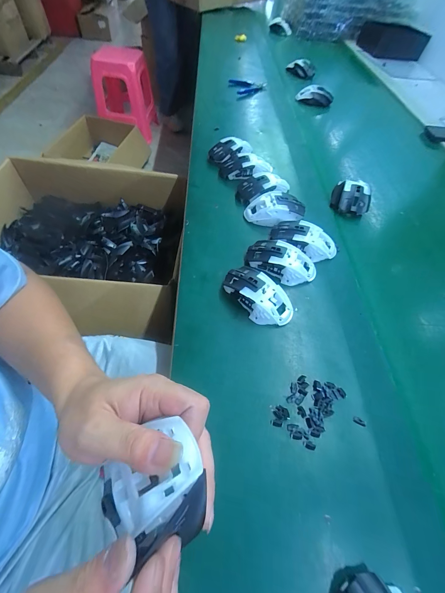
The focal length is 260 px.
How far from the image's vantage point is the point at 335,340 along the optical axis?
390 mm

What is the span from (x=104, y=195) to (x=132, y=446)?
2.582 ft

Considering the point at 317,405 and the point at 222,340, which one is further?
the point at 222,340

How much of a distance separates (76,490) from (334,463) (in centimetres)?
34.8

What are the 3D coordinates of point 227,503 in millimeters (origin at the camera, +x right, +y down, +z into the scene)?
(5, 219, 284)

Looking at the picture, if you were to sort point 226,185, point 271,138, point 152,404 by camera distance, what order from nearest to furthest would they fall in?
1. point 152,404
2. point 226,185
3. point 271,138

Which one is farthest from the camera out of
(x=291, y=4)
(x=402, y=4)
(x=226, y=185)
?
(x=291, y=4)

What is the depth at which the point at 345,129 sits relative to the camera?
0.964 m

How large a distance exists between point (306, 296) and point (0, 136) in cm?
252.3

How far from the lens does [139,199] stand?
0.759 meters

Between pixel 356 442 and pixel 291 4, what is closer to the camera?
pixel 356 442

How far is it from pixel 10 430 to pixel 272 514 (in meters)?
0.295

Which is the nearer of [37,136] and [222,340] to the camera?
[222,340]

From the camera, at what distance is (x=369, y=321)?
1.370 feet

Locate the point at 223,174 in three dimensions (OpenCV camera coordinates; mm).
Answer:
(3, -272, 562)

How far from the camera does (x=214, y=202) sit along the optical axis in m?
0.533

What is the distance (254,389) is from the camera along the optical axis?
34.2 cm

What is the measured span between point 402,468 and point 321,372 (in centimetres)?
12.6

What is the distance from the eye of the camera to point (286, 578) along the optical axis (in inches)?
10.18

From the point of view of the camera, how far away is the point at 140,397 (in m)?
0.192

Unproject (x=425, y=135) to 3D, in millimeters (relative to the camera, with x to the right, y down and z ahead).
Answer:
(592, -474, 751)

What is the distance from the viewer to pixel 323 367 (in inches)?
14.23

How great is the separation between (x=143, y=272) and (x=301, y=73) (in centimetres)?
91.6
